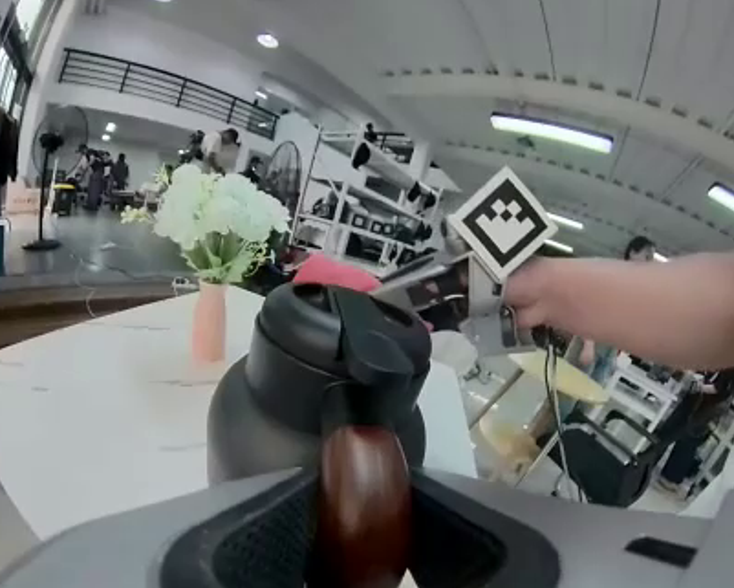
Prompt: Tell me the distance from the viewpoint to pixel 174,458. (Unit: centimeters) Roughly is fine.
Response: Approximately 22 cm

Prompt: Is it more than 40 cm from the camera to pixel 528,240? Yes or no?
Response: No

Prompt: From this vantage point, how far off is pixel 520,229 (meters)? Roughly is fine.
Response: Approximately 0.20 m

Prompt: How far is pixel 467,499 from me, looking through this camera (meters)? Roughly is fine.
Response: Approximately 0.06 m

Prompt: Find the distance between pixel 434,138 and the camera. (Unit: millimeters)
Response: Approximately 4233 mm

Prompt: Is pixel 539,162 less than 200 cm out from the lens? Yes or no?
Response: No

